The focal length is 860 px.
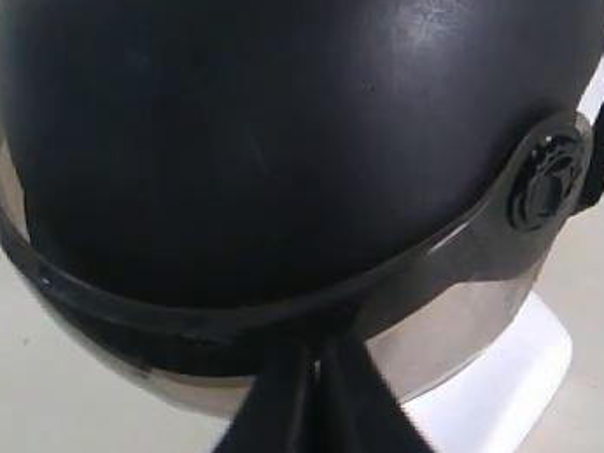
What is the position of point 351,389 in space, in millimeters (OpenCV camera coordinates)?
(6, 19, 100)

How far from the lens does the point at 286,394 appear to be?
0.324 ft

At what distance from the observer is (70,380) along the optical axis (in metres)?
0.624

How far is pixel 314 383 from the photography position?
0.341ft

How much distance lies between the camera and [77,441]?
589mm

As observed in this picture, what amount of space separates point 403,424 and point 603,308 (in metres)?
0.495

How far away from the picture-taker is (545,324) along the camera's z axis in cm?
49.6

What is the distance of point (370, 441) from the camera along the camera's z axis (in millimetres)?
89

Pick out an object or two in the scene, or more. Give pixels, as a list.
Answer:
- helmet (305, 32)

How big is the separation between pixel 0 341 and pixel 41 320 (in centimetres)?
3.2

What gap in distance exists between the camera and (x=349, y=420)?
0.306 ft

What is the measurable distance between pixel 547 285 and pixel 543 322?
8.2 cm

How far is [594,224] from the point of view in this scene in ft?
1.951

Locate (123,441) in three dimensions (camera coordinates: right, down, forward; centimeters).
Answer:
(-11.7, 14.0, 58.0)
